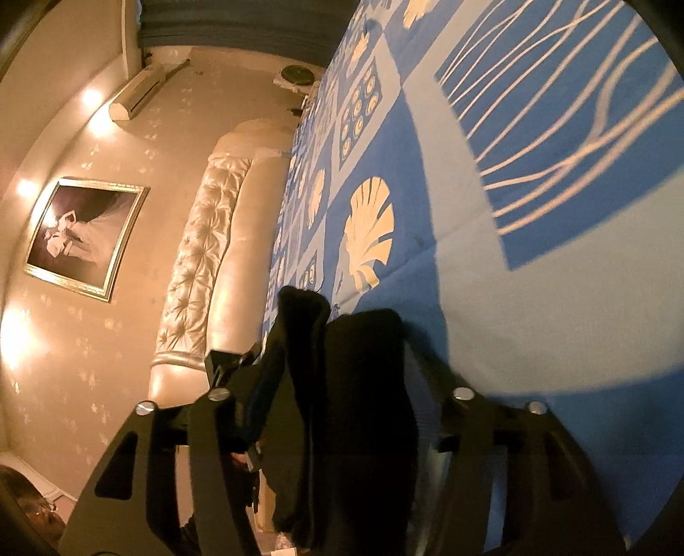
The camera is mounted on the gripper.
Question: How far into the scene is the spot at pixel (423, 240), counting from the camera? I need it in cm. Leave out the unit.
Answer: 14.2

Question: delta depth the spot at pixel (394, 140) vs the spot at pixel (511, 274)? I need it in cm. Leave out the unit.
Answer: 11.8

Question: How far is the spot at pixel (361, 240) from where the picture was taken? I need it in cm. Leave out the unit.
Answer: 23.4

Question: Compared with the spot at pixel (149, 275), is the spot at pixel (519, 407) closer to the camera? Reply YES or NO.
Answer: YES

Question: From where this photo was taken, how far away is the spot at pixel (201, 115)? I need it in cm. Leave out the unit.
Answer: 173.8

